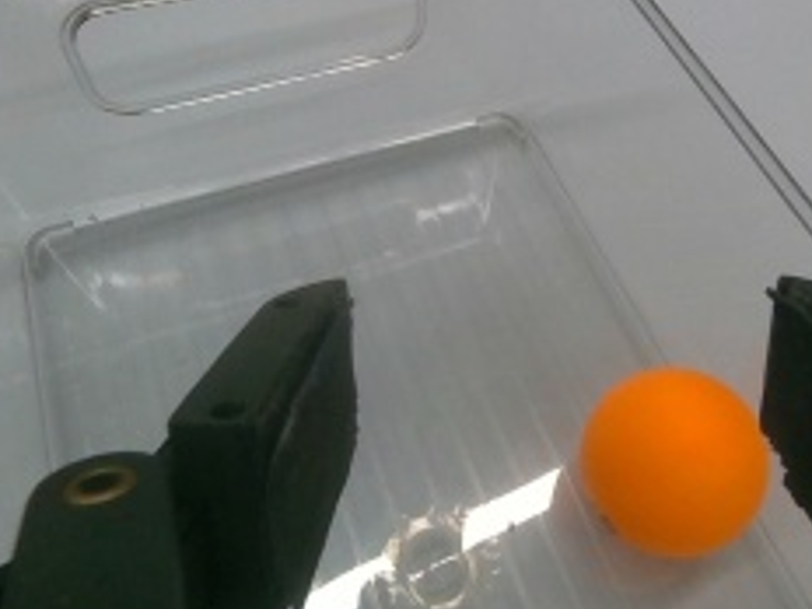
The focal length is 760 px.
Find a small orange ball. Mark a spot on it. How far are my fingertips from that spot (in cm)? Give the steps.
Where the fingertips would meet: at (556, 330), depth ≈ 11.2 cm
Small orange ball: at (673, 456), depth ≈ 15.4 cm
Forward = object depth - fingertip depth = 15.4 - 11.2 = 4.2 cm
Right of the fingertips ≈ 2.8 cm
Down from the fingertips ≈ 2.8 cm
Straight-line distance = √(forward² + right² + down²) = √(4.2² + 2.8² + 2.8²) = 5.8 cm
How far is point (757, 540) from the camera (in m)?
0.183
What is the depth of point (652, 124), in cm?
25.4
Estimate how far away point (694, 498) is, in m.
0.155
